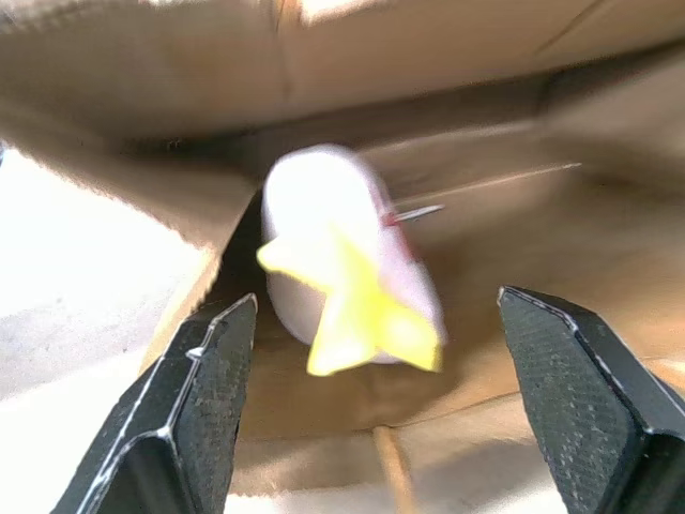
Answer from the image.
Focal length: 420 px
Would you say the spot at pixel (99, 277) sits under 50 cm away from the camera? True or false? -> True.
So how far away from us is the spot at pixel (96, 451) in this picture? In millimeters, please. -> 58
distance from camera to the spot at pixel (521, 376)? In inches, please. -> 3.7
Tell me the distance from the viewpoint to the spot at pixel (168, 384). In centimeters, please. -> 6.4
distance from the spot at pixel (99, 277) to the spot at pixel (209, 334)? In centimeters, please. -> 19.0
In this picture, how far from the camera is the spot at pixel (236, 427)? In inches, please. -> 3.3
